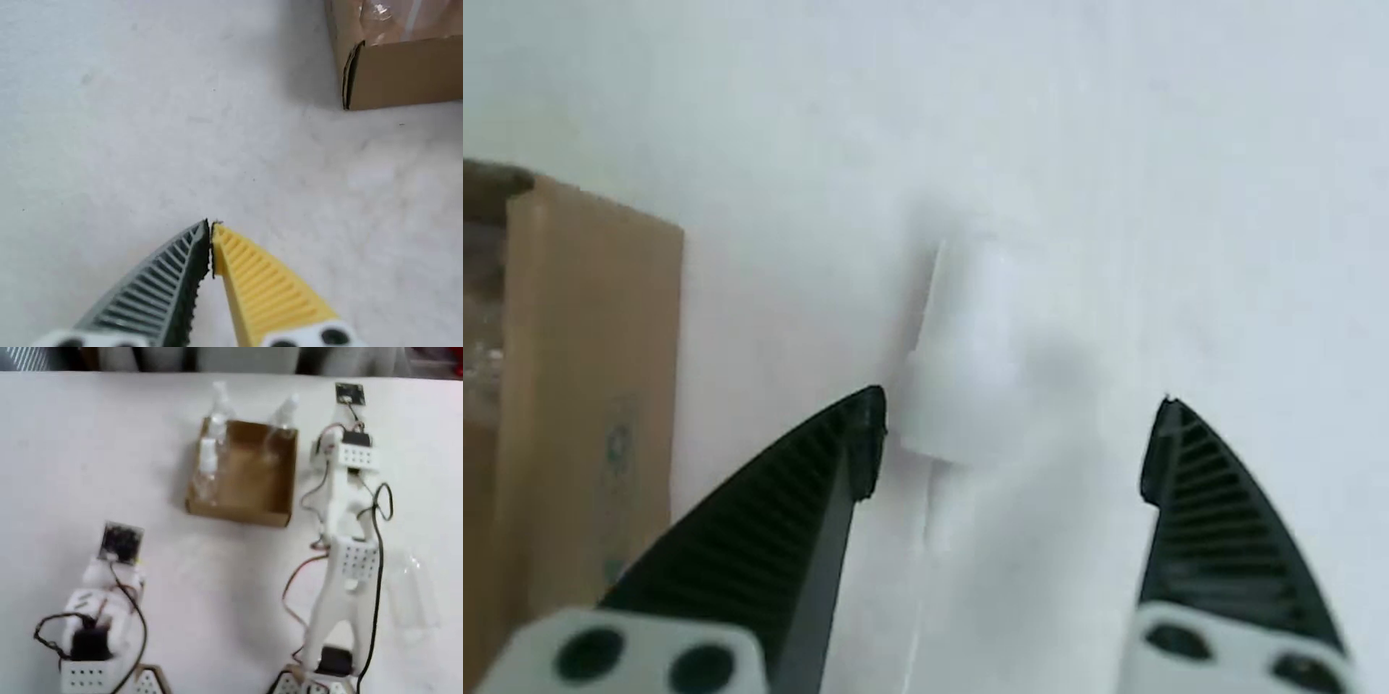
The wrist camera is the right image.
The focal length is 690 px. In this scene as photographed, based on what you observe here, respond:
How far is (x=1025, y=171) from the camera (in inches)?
6.26

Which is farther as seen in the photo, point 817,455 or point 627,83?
point 627,83

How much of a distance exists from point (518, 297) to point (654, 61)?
0.084 meters

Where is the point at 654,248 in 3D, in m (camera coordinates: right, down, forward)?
(-0.055, -0.020, 0.144)

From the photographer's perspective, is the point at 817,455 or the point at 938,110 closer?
the point at 817,455

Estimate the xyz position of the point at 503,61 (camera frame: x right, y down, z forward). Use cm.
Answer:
(-9.8, -6.6, 16.2)

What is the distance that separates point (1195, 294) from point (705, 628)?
12.6 cm

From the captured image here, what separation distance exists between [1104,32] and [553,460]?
142 millimetres

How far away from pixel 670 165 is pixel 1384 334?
16.9cm

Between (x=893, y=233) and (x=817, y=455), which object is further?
(x=893, y=233)

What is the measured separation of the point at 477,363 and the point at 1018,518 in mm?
123

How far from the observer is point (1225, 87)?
158mm

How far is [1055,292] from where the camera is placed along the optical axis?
0.522 ft

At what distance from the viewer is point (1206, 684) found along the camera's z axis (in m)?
0.071

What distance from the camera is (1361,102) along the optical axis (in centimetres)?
15.7

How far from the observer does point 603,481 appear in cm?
12.7

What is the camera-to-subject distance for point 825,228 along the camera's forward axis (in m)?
0.161

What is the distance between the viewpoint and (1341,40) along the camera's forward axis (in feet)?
0.515

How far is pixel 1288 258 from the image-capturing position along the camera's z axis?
0.158 metres

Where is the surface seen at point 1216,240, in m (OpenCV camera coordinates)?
(0.067, -0.024, 0.158)

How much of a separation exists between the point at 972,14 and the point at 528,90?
0.104m
